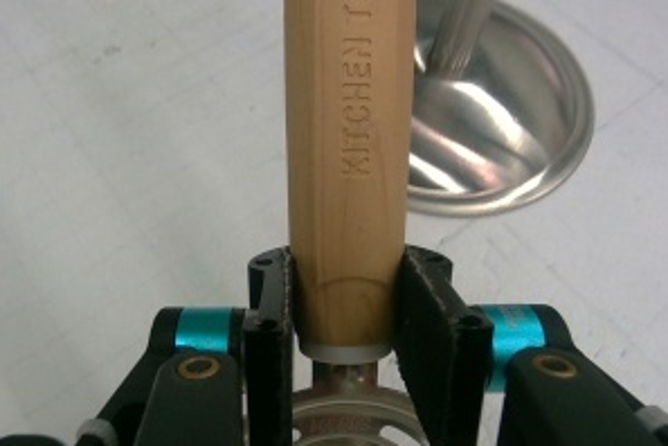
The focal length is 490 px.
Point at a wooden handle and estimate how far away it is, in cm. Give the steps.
Position in the image: (347, 145)
Endpoints: (289, 181), (405, 181)
Size in the image = 405 - 289 = 116 px
Actual size ≈ 2.3 cm
Depth = focal length * actual size / size in the image = 490 * 2.3 / 116 = 9.7 cm
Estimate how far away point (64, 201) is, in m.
0.211
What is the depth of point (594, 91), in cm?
24.2
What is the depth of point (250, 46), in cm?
25.1
